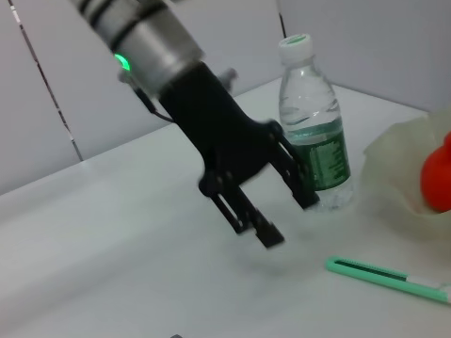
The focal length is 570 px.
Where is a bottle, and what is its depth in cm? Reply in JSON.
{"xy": [309, 106], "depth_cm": 54.6}
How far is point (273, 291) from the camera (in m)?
0.511
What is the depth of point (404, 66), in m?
0.736
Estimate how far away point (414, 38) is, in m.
0.696
